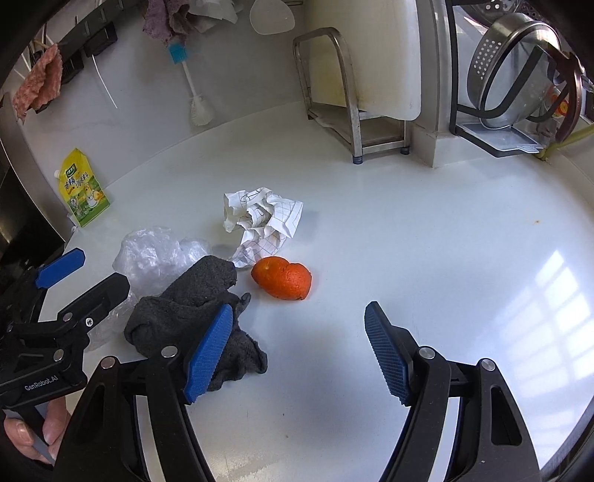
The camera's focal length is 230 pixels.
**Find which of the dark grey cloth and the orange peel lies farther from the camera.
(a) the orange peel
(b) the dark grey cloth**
(a)

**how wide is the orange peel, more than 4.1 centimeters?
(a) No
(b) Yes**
(a)

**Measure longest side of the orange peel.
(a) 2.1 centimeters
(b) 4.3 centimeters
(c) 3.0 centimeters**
(b)

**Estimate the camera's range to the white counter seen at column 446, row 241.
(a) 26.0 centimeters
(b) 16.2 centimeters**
(b)

